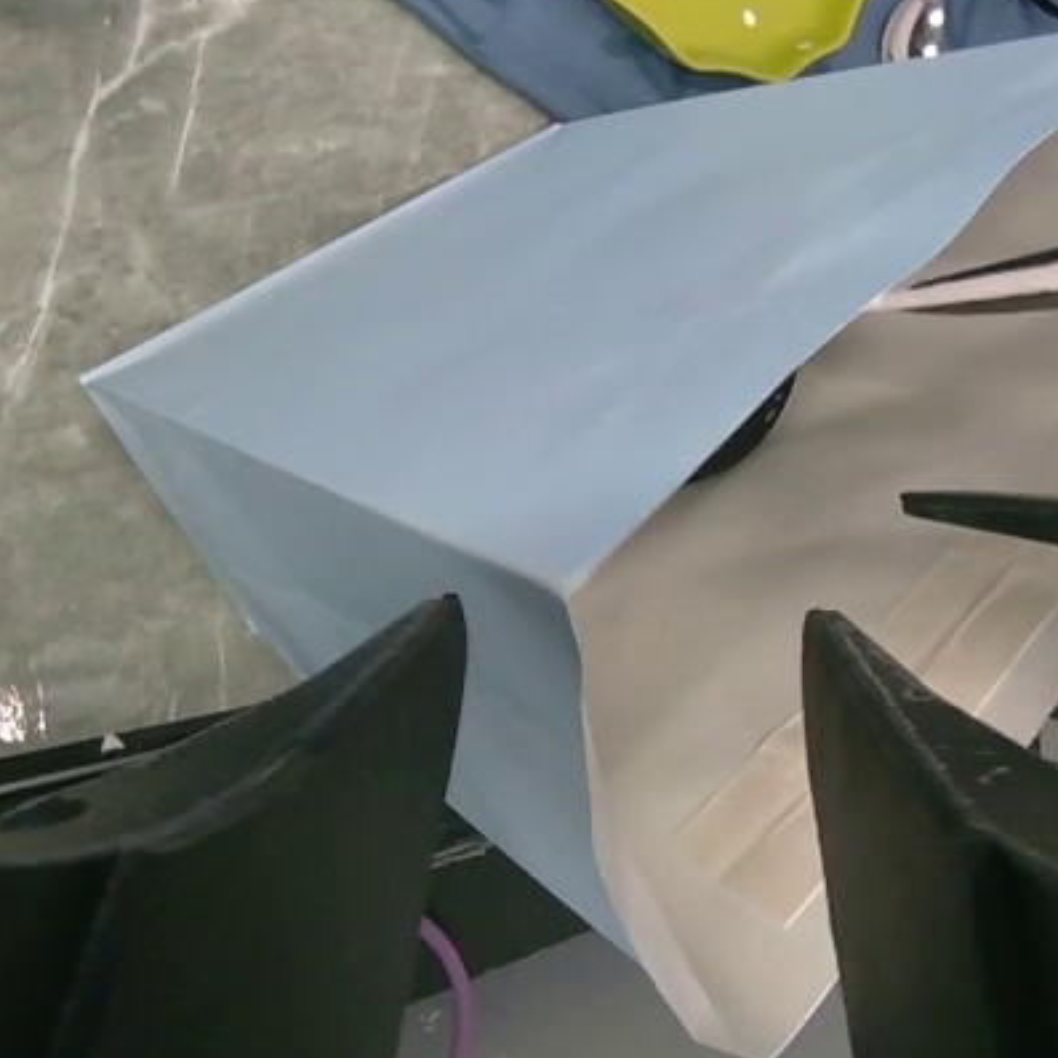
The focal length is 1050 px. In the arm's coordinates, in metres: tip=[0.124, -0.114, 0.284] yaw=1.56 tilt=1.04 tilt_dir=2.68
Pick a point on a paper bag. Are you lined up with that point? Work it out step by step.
Paper bag: pixel (473, 401)
Going straight down, the gripper lands at: (209, 552)
Gap right in the picture ≈ 0.006 m
Gap up in the picture ≈ 0.038 m
Picture right, in the arm's axes = (cos(yaw), sin(yaw)) = (cos(1.56), sin(1.56)) = (0.011, 1.000)
Picture up, in the arm's axes = (-sin(yaw), cos(yaw)) = (-1.000, 0.011)
Move = gap right × picture right + gap up × picture up = 0.006 × (0.011, 1.000) + 0.038 × (-1.000, 0.011) = (-0.038, 0.006) m
Goal = tip + move = (0.124, -0.114) + (-0.038, 0.006) = (0.086, -0.108) m
Length of the move = √((-0.038)² + 0.006²) = 0.038 m
Lined up (within 0.02 m)? 0.038 ≥ 0.02, so no
